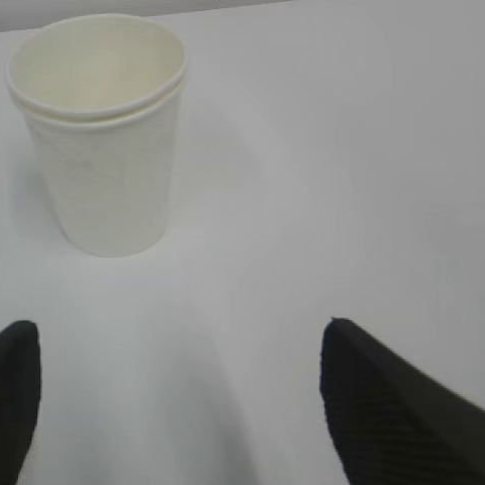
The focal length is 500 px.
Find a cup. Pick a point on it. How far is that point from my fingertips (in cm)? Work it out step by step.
Where the fingertips would meet: at (183, 372), depth ≈ 12.0 cm
Cup: at (96, 81), depth ≈ 23.0 cm
Ahead = object depth - fingertip depth = 23.0 - 12.0 = 11.0 cm
Right of the fingertips ≈ -3.8 cm
Down from the fingertips ≈ -10.2 cm
Straight-line distance = sqrt(ahead^2 + right^2 + down^2) = sqrt(11.0^2 + (-3.8)^2 + (-10.2)^2) = 15.5 cm
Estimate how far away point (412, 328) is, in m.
0.20
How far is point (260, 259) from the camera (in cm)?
22.9
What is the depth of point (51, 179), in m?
0.20
